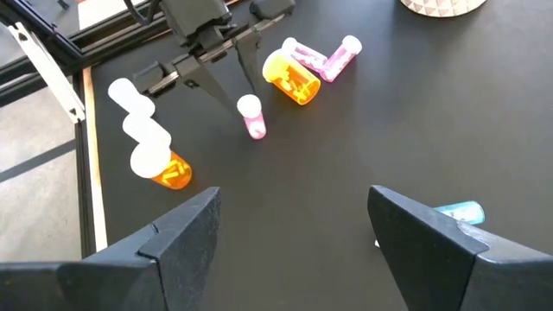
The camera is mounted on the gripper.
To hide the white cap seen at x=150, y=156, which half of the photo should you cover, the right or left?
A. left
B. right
A

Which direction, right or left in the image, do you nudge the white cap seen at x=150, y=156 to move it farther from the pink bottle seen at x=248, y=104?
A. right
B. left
B

